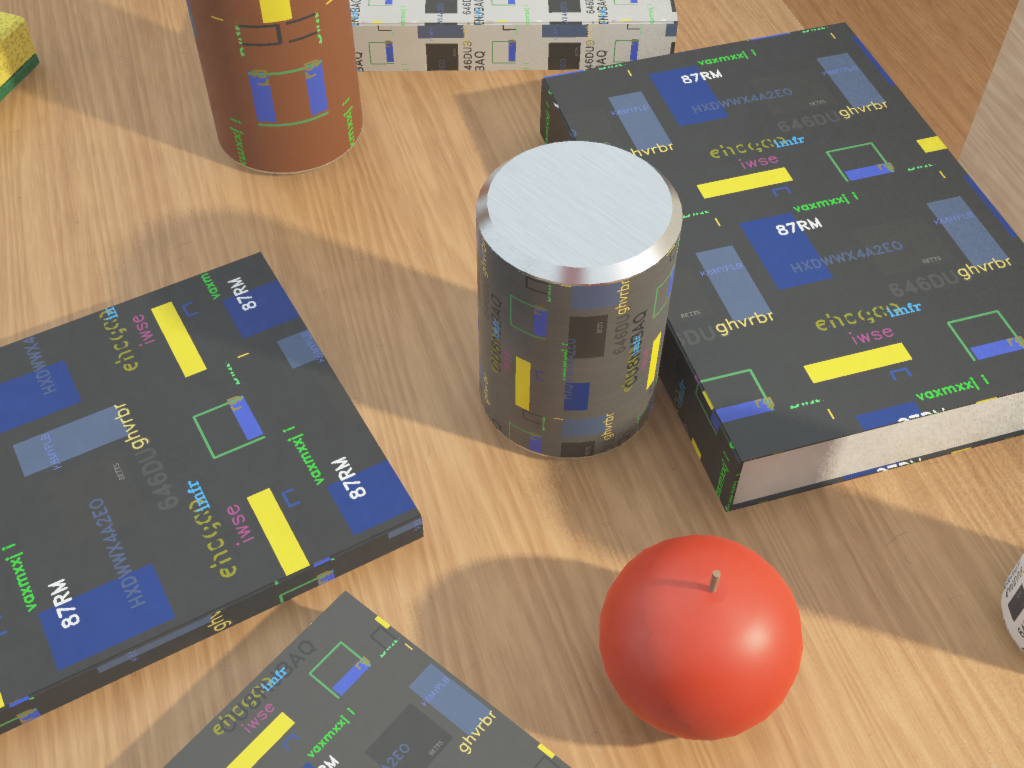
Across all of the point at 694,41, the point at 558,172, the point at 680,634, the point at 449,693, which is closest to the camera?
the point at 680,634

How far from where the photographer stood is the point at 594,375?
447 mm

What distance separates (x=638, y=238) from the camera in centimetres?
41.7

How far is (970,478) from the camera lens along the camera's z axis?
0.488 meters

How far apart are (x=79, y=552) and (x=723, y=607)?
236 mm

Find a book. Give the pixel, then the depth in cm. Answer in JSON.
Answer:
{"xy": [813, 261], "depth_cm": 51.6}

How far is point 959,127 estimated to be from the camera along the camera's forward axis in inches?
67.18

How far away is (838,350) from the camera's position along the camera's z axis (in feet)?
1.591

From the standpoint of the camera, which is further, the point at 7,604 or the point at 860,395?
the point at 860,395

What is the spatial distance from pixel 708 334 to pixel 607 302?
0.087 metres

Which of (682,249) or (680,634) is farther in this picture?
(682,249)

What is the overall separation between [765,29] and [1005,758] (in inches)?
16.70

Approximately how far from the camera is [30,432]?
481 mm

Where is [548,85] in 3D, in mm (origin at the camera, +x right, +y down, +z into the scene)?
(18, -147, 592)

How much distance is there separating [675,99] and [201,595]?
1.065 ft

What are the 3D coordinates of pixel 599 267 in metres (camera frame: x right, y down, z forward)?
(0.030, -0.039, 0.408)

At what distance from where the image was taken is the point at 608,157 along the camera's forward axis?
44.3 cm

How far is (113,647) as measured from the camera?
1.384ft
